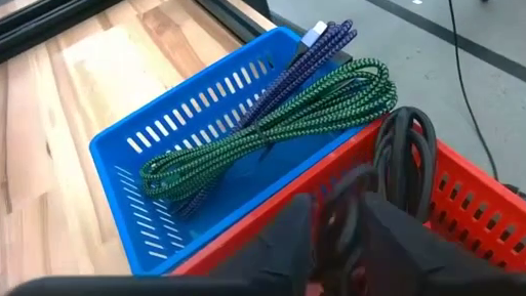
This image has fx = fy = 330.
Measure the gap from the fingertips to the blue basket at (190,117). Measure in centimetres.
16.3 cm.
